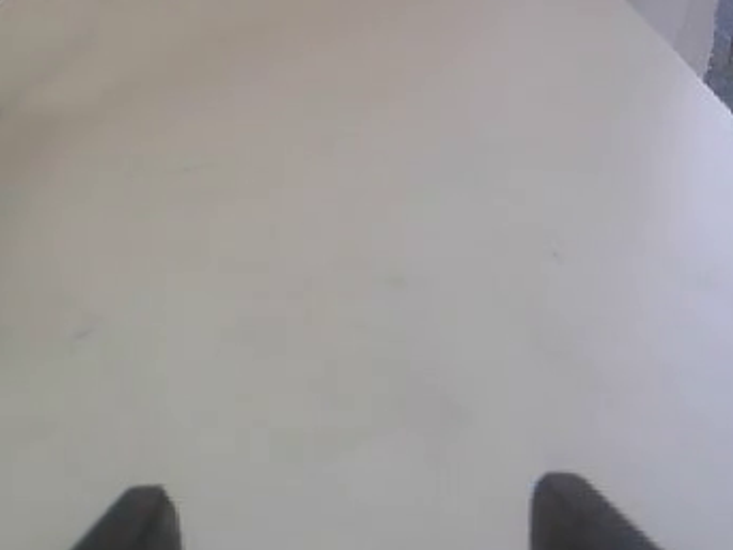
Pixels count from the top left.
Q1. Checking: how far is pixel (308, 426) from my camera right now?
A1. It's roughly 35.7 centimeters from the lens.

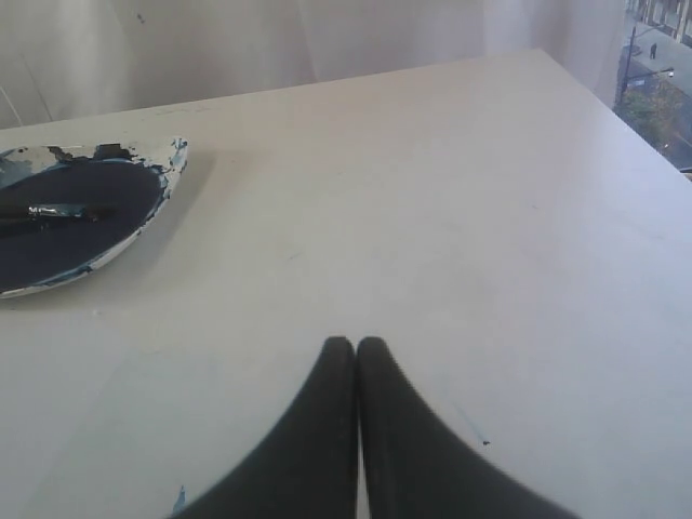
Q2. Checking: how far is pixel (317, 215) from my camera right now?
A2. It's roughly 45.3 centimeters from the lens.

